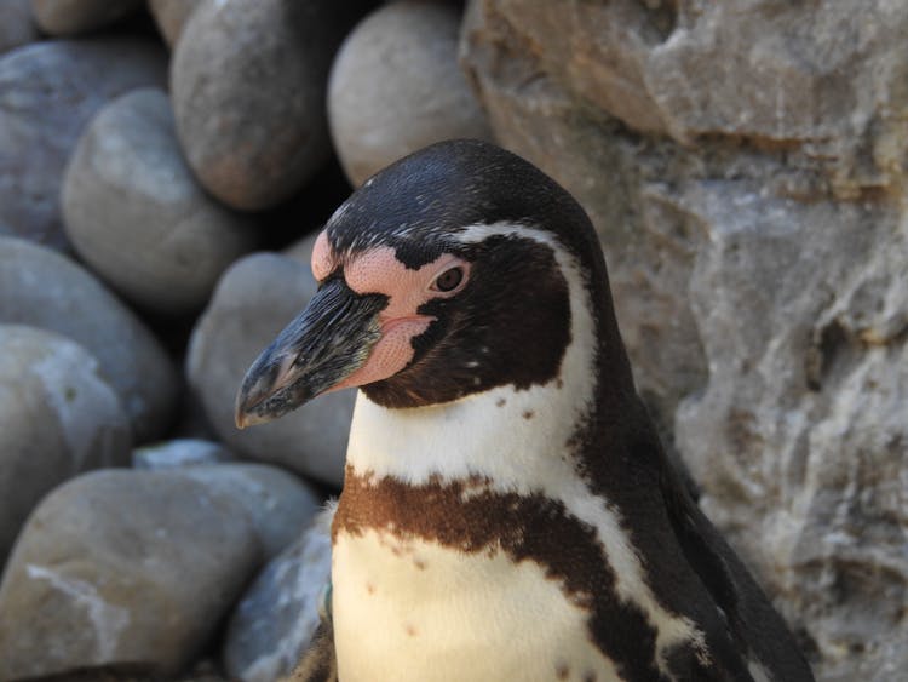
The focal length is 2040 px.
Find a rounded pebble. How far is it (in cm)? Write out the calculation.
Position in the image: (148, 210)
Endpoints: (102, 110), (196, 309)
Span in pixels = sqrt((196 - 102)^2 + (309 - 110)^2) = 220 px
Real span: about 9.5 cm
Depth = focal length * real span / span in pixels = 2040 * 9.5 / 220 = 88.1 cm
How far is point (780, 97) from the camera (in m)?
0.532
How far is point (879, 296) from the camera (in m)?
0.523
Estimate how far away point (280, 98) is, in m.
0.825
